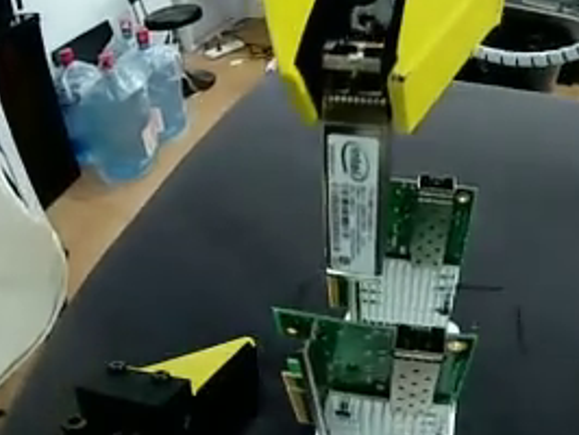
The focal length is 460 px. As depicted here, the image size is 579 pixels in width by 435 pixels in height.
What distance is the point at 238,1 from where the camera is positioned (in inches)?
125.07

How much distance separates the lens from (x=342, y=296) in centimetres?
25.4

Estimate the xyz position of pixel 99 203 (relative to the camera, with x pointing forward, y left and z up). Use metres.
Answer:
(1.711, 0.765, 0.041)

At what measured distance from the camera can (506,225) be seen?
1.221 feet

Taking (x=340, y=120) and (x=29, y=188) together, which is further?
(x=29, y=188)

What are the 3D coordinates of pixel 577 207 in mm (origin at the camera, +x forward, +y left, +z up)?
(376, -273, 6)

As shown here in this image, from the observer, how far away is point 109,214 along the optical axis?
1654 mm

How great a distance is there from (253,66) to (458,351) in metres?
2.64

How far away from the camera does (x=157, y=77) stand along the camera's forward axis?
1.79m

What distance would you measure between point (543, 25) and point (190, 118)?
200.9cm

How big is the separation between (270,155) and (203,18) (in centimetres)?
277.5

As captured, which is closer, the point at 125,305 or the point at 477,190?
the point at 125,305

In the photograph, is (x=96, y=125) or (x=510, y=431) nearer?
(x=510, y=431)

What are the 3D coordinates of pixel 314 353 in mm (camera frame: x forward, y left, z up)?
(155, -7, -47)

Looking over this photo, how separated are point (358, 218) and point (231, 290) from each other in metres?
0.26

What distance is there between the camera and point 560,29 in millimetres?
2141

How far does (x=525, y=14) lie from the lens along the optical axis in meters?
2.14

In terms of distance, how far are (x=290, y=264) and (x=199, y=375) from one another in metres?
0.27

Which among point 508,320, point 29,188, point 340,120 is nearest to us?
point 340,120

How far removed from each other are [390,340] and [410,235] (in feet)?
0.24

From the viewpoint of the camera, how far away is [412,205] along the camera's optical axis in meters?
0.20

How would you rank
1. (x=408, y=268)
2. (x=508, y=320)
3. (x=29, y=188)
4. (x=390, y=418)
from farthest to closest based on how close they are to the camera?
(x=29, y=188)
(x=508, y=320)
(x=408, y=268)
(x=390, y=418)

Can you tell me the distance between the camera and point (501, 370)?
0.27 m
